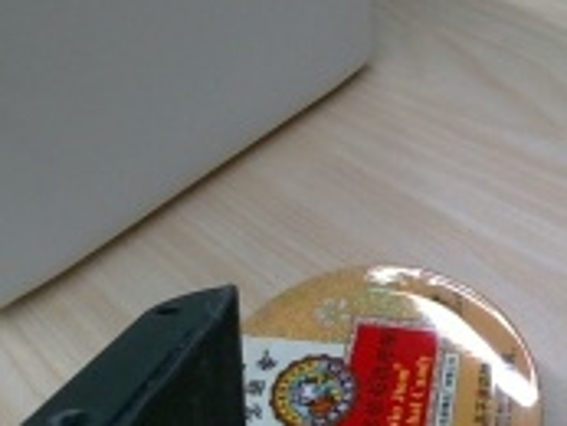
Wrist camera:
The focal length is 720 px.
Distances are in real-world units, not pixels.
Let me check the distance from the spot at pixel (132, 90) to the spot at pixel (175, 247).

Straight line: 45 millimeters.

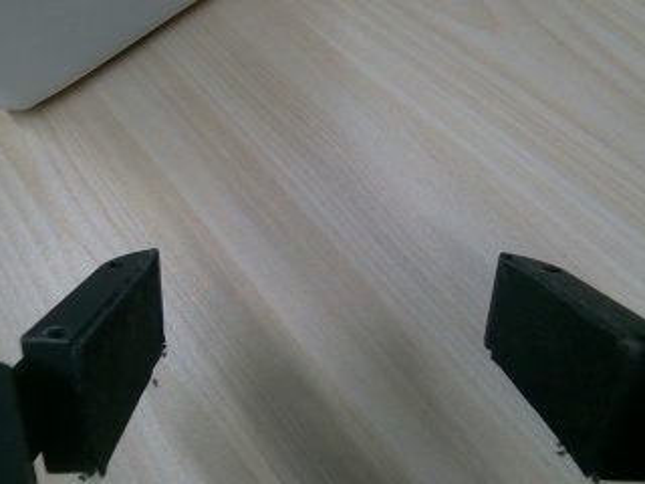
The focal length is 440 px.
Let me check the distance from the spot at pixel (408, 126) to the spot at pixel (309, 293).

Straight line: 70 millimeters.

